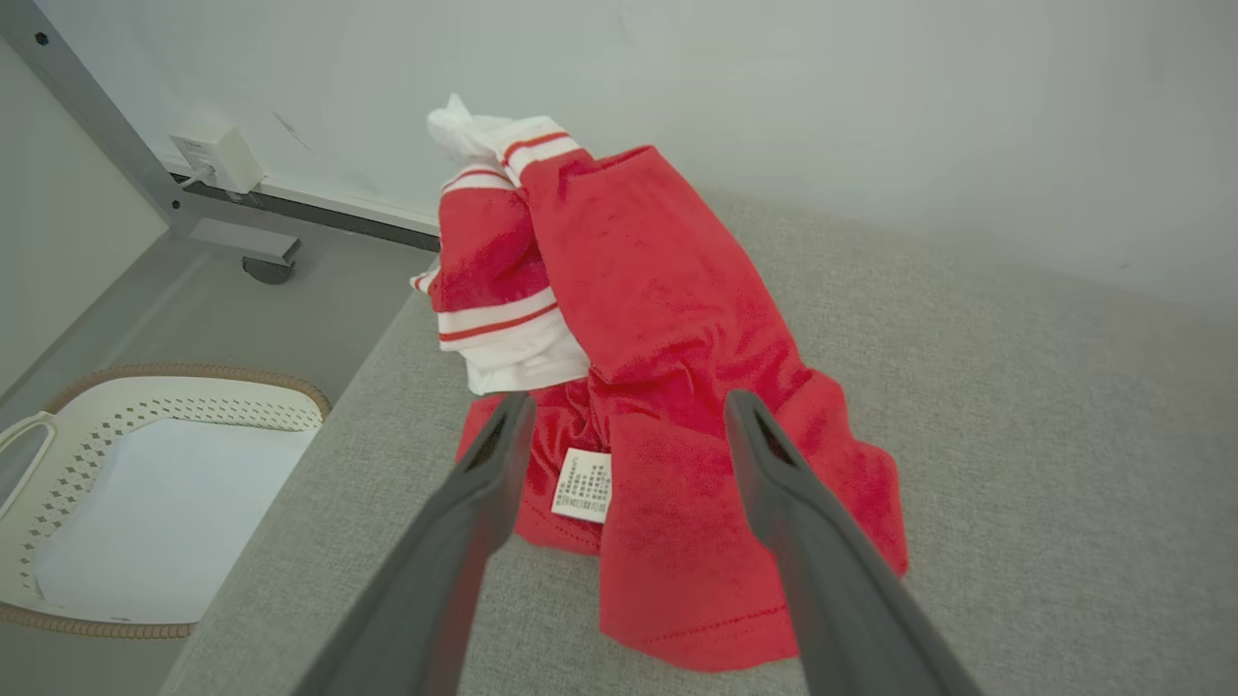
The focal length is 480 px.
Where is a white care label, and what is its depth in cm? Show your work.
Location: (582, 486)
Endpoints: (577, 518), (592, 452)
Apparent size = √((592 − 577)² + (518 − 452)²) = 68 px
Physical size ≈ 2.2 cm
Depth = focal length × physical size ÷ apparent size = 480 × 2.2 ÷ 68 = 15.5 cm
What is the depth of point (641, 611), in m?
0.14
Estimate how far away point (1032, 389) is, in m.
0.21
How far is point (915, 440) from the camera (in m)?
0.19
